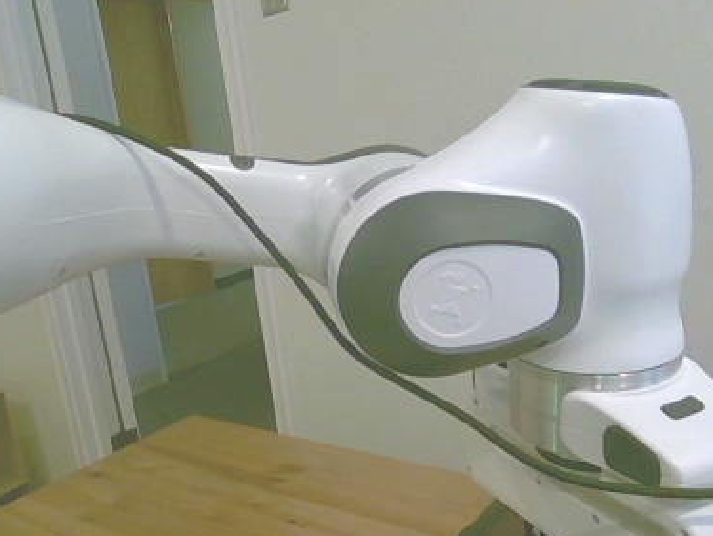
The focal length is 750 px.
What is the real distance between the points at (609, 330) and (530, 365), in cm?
4.2
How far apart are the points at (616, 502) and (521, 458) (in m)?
0.073
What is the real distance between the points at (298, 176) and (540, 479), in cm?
22.3
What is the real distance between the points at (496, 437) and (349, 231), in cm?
20.3
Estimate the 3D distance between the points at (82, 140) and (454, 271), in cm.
18.7
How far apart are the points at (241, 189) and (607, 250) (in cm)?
19.5
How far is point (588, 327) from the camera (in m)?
0.346
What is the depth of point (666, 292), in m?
0.345
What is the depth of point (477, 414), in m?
0.477
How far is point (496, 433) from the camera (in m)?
0.467
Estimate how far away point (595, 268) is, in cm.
33.4
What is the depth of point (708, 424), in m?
0.337
